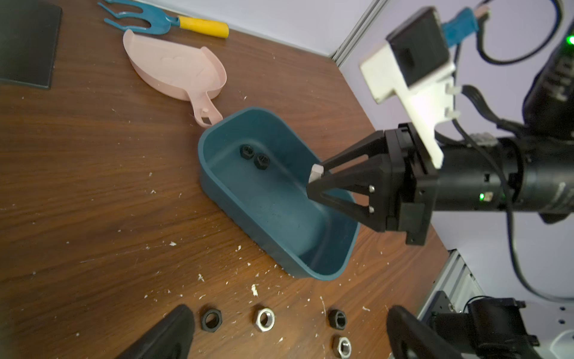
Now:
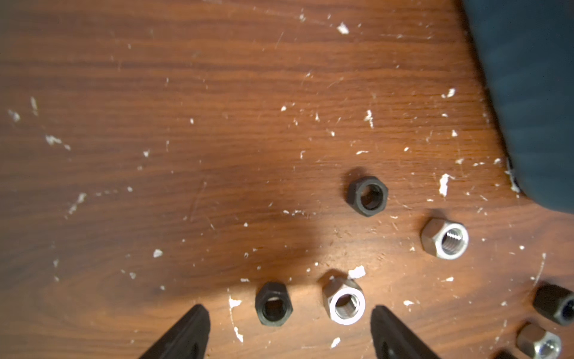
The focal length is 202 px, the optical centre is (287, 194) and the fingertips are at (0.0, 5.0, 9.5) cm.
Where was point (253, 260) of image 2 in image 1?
out of view
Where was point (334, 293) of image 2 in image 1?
out of view
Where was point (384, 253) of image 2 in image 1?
[235, 347]
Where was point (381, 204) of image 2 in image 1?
[219, 321]
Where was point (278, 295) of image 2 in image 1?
out of view
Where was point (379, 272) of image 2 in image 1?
out of view
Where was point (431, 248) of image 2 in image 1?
[259, 329]
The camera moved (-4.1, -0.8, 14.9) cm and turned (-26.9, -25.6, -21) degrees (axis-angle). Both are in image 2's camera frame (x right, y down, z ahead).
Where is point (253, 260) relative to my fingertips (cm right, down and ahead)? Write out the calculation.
In image 1: out of view, so can't triangulate
Estimated depth ≈ 12.4 cm
Right of the camera ≈ -2.1 cm
Down from the camera ≈ 3.7 cm
Offset = (right, down, depth) - fingertips = (-2.1, 3.7, 12.4) - (0.0, 5.0, 9.5) = (-2.1, -1.3, 2.9) cm
Between the fingers? no
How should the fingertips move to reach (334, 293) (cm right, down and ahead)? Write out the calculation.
In image 1: out of view, so can't triangulate
Estimated depth ≈ 12.3 cm
Right of the camera ≈ 2.8 cm
Down from the camera ≈ 5.6 cm
Offset = (right, down, depth) - fingertips = (2.8, 5.6, 12.3) - (0.0, 5.0, 9.5) = (2.8, 0.6, 2.8) cm
Between the fingers? no
